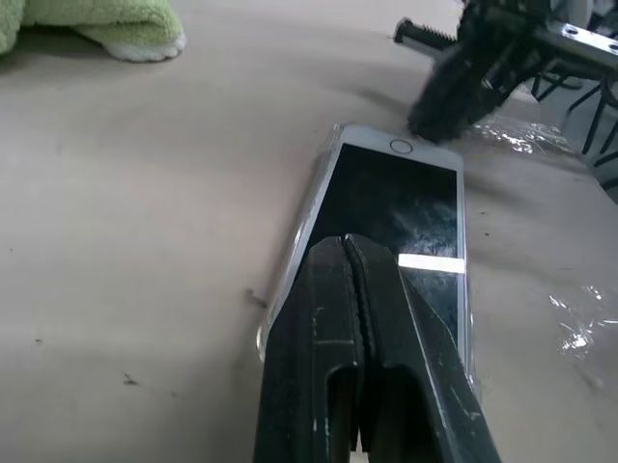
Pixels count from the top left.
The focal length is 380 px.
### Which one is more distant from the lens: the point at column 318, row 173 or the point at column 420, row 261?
The point at column 318, row 173

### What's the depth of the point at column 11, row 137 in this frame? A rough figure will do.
15 cm

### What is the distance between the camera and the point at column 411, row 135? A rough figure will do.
21 cm

